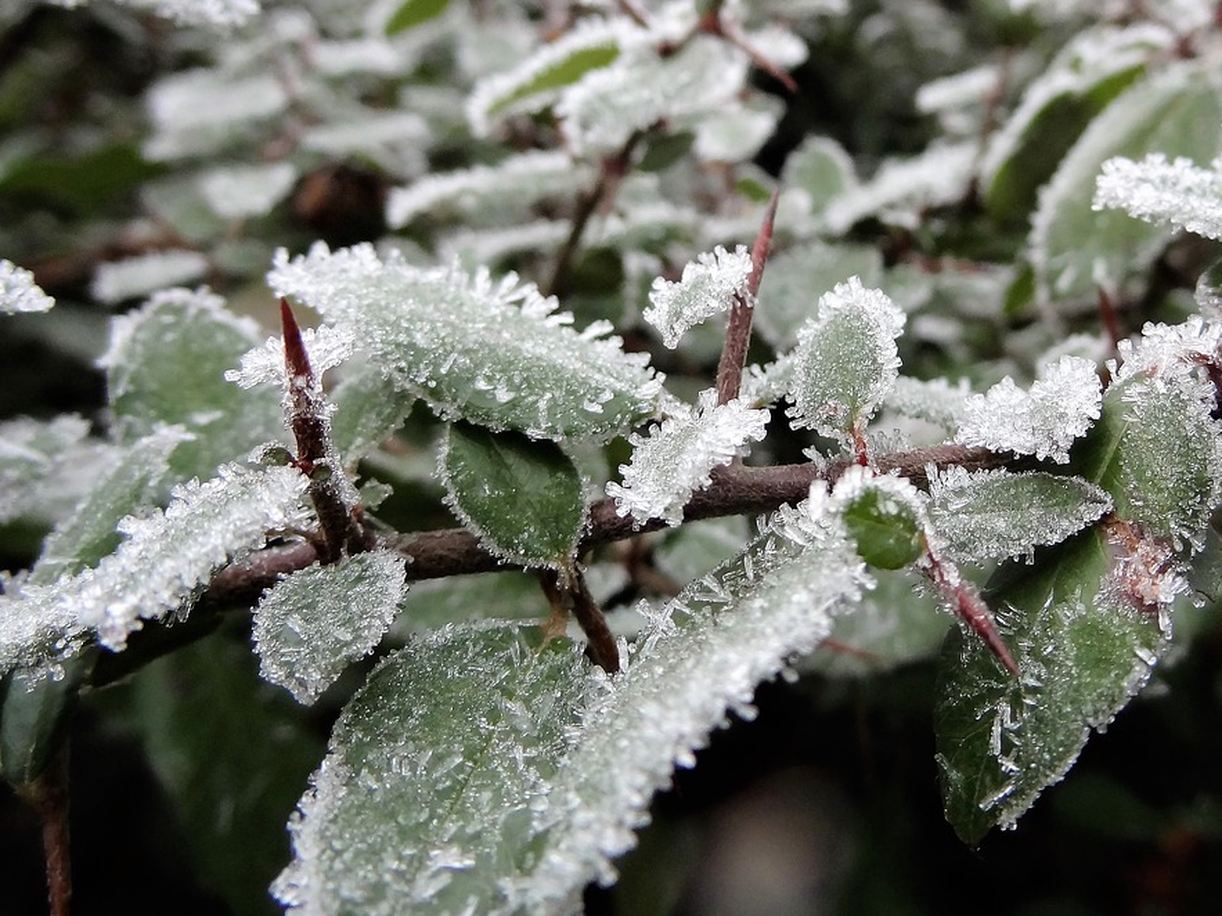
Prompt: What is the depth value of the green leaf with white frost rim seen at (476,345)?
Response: Approximately 6.9 cm.

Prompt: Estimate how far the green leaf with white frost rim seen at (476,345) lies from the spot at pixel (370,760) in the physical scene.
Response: It comes to 2.3 cm.

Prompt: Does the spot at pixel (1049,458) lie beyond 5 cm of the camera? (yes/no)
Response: Yes

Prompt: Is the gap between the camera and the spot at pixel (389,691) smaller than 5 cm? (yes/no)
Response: No

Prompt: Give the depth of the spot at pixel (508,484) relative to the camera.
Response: Roughly 6.9 cm from the viewpoint.

